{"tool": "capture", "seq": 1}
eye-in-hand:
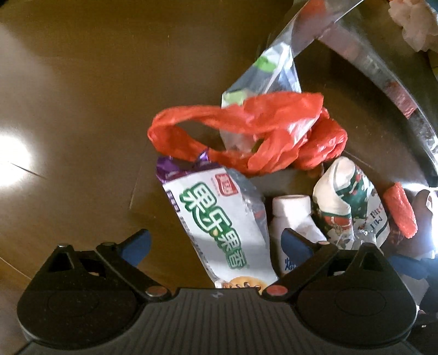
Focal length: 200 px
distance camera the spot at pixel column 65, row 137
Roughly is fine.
16 centimeters

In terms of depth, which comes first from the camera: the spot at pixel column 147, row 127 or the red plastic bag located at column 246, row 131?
the red plastic bag located at column 246, row 131

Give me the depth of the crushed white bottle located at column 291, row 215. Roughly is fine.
18 centimeters

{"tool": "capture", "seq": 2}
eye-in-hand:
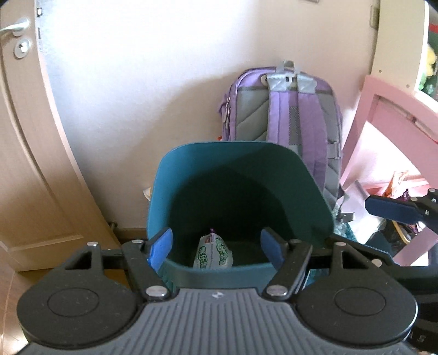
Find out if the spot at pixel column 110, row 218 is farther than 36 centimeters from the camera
yes

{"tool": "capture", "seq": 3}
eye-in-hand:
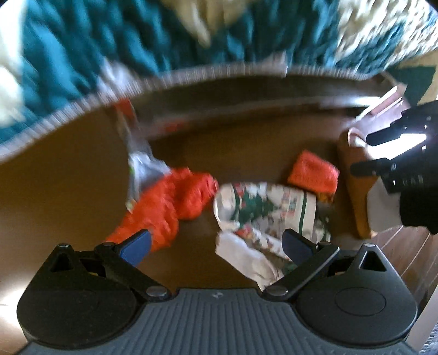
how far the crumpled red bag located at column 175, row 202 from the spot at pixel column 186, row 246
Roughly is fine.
8 centimeters

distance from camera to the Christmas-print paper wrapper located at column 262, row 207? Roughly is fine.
32 centimeters

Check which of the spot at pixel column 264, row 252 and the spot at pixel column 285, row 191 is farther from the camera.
the spot at pixel column 285, row 191

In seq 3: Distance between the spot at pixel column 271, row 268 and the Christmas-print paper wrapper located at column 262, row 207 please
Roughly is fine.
10 centimeters

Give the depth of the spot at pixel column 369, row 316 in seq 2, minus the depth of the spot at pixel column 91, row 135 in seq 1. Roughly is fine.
-13 centimeters

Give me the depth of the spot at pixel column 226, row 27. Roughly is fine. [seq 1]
19 centimeters

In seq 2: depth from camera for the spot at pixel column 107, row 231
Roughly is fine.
70 centimeters

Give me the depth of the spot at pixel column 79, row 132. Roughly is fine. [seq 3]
31 centimeters

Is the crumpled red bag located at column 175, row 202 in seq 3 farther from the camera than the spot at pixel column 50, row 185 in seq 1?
yes

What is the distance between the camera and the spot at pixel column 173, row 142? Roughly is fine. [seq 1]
15 centimeters

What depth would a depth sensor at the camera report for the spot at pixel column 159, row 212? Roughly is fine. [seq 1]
19 centimeters

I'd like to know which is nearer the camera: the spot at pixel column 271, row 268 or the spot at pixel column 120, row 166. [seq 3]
the spot at pixel column 271, row 268

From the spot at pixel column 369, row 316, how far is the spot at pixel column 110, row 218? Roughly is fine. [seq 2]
92 centimeters

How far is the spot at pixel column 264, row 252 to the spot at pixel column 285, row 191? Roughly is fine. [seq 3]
11 centimeters

